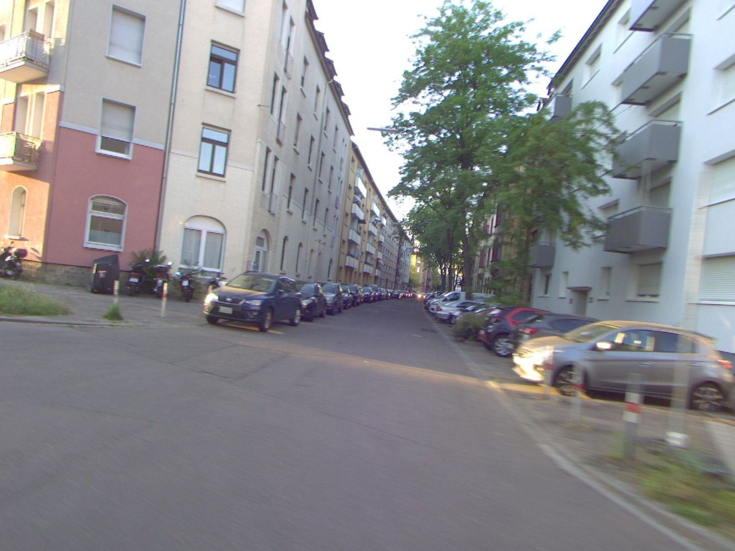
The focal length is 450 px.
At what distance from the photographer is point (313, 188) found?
32.5m

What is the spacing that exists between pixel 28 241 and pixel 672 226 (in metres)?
23.2

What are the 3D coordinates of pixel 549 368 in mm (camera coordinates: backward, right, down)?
(-8434, 3418, 1686)

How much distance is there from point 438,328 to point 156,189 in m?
14.1

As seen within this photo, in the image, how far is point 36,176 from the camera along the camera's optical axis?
17.6m

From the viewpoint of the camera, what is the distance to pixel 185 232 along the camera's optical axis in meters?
19.4

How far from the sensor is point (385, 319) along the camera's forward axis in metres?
24.0

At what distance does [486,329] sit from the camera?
13.7 metres

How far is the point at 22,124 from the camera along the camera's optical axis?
18710mm

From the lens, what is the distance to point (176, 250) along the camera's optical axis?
19006 millimetres

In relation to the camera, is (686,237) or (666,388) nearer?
(666,388)

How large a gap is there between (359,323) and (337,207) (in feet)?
76.6

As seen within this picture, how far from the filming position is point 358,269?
5780 cm

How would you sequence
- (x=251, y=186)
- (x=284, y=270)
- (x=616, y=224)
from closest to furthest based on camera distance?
1. (x=616, y=224)
2. (x=251, y=186)
3. (x=284, y=270)

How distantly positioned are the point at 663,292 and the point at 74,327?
55.8 ft

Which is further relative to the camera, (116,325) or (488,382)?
(116,325)

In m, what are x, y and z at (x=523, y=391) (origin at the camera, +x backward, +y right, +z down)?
(-8.58, 3.00, 2.15)

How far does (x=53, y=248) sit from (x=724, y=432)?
20115 millimetres

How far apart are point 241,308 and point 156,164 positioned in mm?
9932

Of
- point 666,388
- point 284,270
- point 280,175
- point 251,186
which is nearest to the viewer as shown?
point 666,388

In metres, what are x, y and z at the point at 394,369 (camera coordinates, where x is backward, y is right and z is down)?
(-9.17, 0.55, 1.85)

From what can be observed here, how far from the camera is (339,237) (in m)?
44.7
